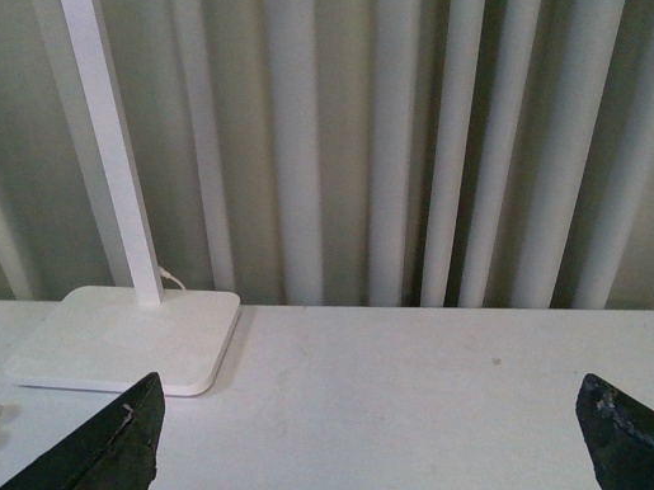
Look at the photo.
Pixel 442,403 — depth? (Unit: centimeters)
45.4 centimetres.
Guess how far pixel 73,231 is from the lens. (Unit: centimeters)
62.7 centimetres.
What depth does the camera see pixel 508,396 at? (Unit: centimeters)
46.3 centimetres.
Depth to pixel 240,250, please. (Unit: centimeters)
62.5 centimetres.
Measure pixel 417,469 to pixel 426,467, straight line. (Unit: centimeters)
0.7 centimetres.
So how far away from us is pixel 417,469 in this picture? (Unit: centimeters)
39.0 centimetres.
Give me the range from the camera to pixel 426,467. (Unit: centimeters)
39.1 centimetres.
